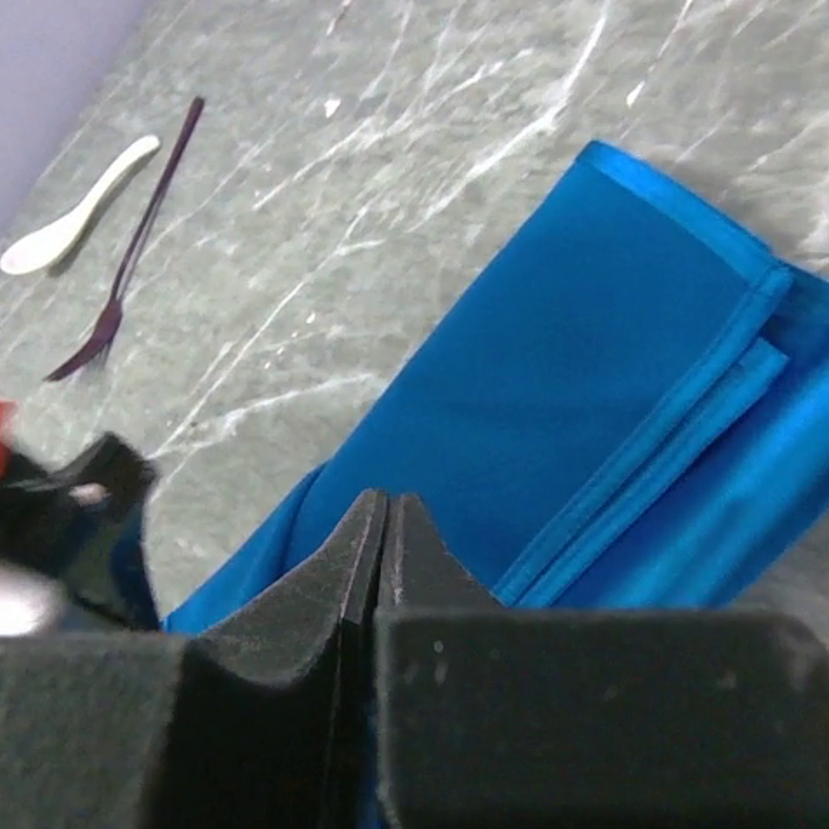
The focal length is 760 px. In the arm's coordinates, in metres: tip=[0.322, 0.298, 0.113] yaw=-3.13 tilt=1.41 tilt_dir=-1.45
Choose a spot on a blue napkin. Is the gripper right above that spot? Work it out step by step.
Blue napkin: pixel (631, 417)
Going straight down, the gripper lands at: (597, 615)
Gap right in the picture ≈ 0.023 m
Gap up in the picture ≈ 0.054 m
Picture right, in the arm's axes = (cos(yaw), sin(yaw)) = (cos(-3.13), sin(-3.13)) = (-1.000, -0.012)
Picture up, in the arm's axes = (-sin(yaw), cos(yaw)) = (0.012, -1.000)
Move = gap right × picture right + gap up × picture up = 0.023 × (-1.000, -0.012) + 0.054 × (0.012, -1.000) = (-0.022, -0.054) m
Goal = tip + move = (0.322, 0.298) + (-0.022, -0.054) = (0.300, 0.244) m
Distance to move = √((-0.022)² + (-0.054)²) = 0.058 m
Lined up (within 0.02 m)? 0.058 ≥ 0.02, so no
